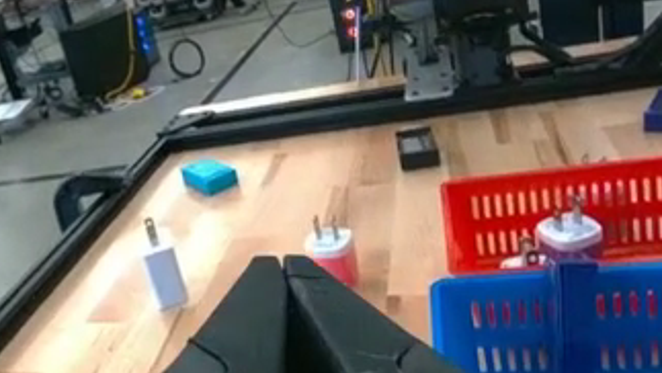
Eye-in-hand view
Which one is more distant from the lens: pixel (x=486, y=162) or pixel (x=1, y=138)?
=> pixel (x=1, y=138)
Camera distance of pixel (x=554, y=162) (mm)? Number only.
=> 582
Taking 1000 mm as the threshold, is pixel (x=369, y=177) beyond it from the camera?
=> Nope
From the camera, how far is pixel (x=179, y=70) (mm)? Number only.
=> 4182
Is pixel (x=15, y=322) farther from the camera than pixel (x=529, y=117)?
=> Nope
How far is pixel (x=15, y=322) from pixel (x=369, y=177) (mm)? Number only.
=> 328
